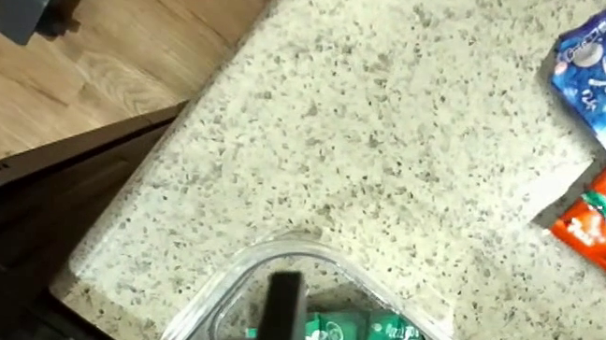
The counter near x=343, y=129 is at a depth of 393mm.
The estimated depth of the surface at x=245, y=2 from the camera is 1217mm.
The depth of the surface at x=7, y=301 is 374mm.
